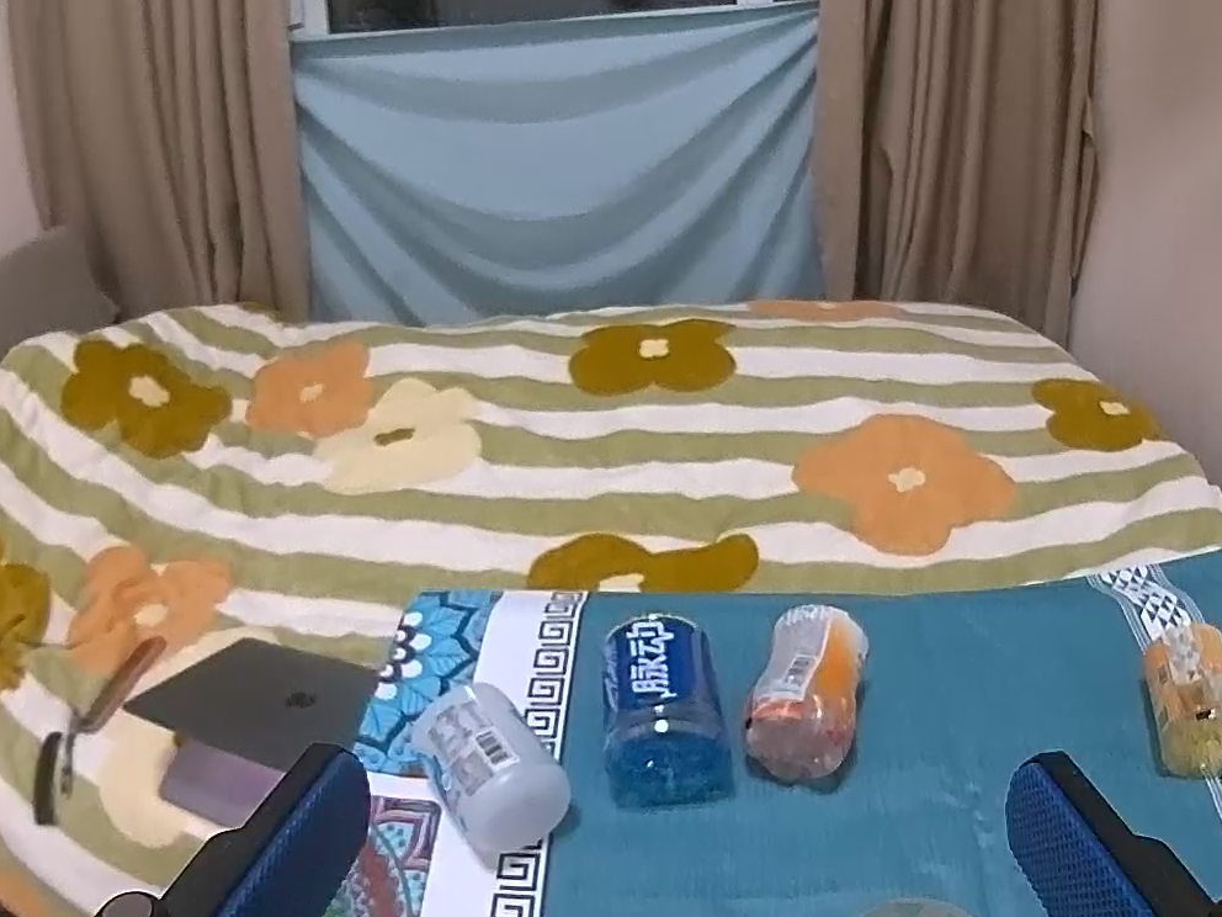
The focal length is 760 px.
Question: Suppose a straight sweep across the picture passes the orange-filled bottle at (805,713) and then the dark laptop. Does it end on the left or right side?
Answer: left

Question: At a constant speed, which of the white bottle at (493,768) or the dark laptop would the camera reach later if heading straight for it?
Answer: the dark laptop

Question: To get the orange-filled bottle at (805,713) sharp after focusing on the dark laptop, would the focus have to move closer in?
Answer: yes

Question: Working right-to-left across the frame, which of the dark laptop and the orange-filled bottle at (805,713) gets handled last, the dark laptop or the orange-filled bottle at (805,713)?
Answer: the dark laptop

